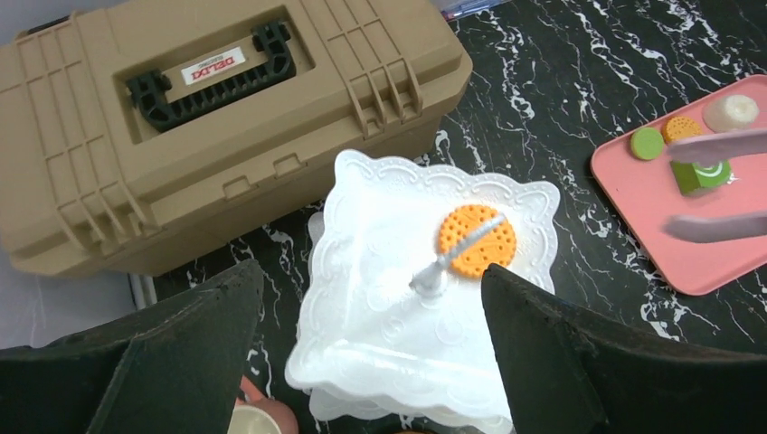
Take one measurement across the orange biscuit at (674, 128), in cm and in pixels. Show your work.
True span ≈ 5.0 cm
Endpoints: (662, 132), (697, 123)
Span in pixels = √((697 - 662)² + (132 - 123)²) = 36 px
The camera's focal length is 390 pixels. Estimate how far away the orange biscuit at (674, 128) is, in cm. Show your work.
Depth = focal length · true span / span in pixels = 390 · 5.0 / 36 = 54.2 cm
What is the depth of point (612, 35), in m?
0.590
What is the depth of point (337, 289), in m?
0.238
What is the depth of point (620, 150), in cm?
53.3
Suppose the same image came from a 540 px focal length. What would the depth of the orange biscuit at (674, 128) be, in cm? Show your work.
Depth = focal length · true span / span in pixels = 540 · 5.0 / 36 = 75.0 cm
